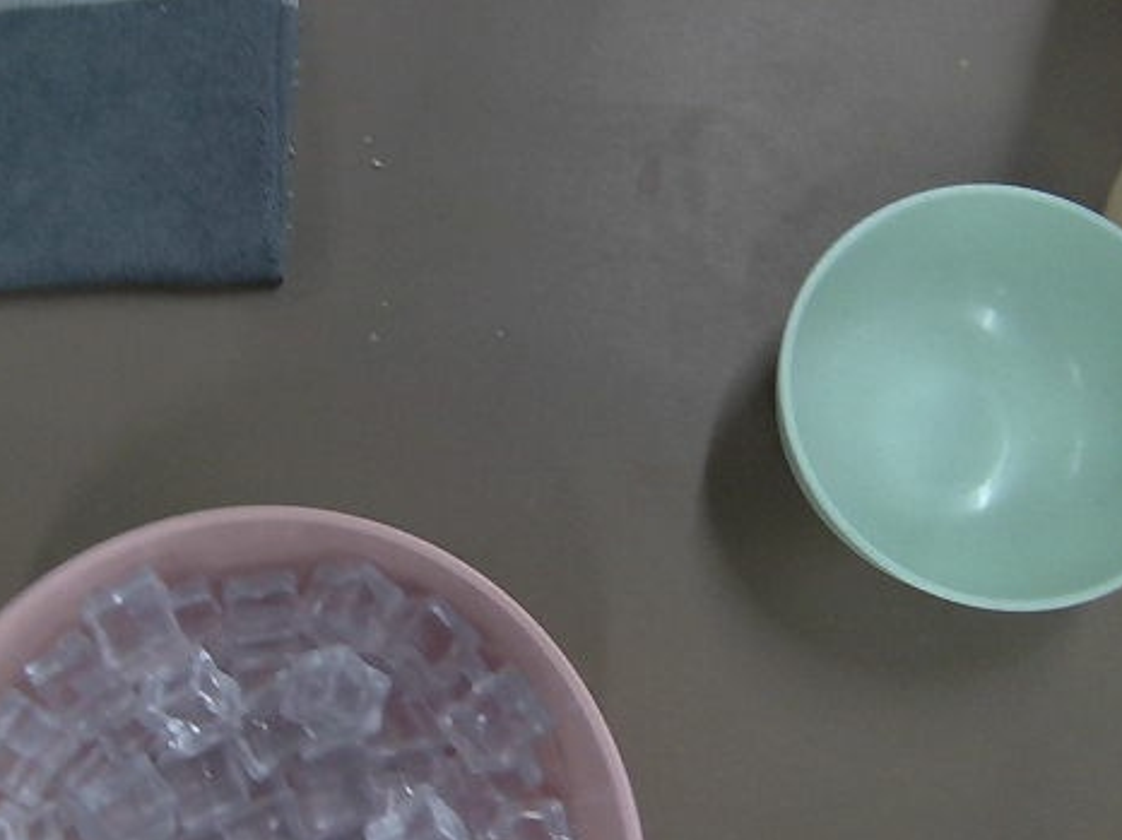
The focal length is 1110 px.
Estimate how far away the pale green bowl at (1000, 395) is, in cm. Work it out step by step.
True size ≈ 13.3 cm
Edge pixels: (1000, 186), (1000, 607)
Size in the image = 607 − 186 = 421 px
Distance from the camera = focal length × true size / size in the image = 1110 × 13.3 / 421 = 35.1 cm
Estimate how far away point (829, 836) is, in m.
0.371
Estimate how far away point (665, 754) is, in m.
0.377
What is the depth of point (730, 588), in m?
0.388
